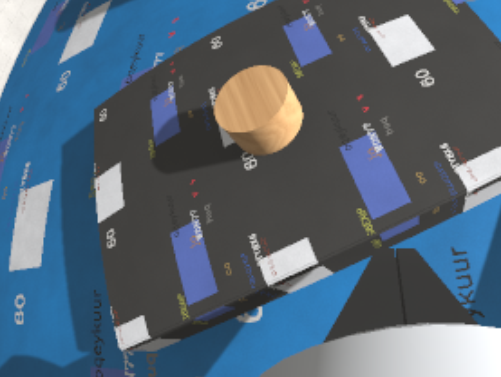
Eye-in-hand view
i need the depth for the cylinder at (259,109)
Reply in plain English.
Estimated at 153 millimetres.
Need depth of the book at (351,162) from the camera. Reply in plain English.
Estimated at 149 millimetres.
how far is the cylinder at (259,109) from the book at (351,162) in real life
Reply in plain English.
Close to 43 millimetres.
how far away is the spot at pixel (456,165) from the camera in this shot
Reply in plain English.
The spot at pixel (456,165) sits about 130 millimetres away.
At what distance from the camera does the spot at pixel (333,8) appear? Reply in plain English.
That's 187 millimetres.
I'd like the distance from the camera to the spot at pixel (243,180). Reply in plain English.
Estimated at 168 millimetres.
